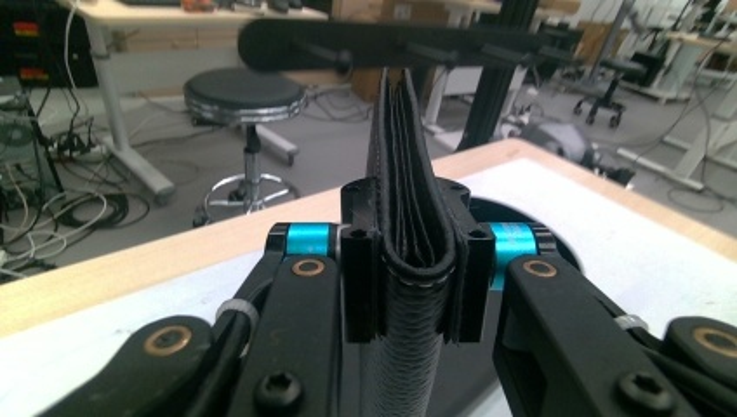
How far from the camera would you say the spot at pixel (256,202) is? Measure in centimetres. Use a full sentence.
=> The spot at pixel (256,202) sits 127.3cm from the camera.
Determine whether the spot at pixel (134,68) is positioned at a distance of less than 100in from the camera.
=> yes
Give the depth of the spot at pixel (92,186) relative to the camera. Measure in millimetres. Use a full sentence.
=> From where the picture was taken, the spot at pixel (92,186) is about 1383mm away.
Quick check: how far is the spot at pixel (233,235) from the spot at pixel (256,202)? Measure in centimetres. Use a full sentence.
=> A straight line from the spot at pixel (233,235) to the spot at pixel (256,202) would be 95.6cm long.
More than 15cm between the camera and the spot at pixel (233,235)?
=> yes
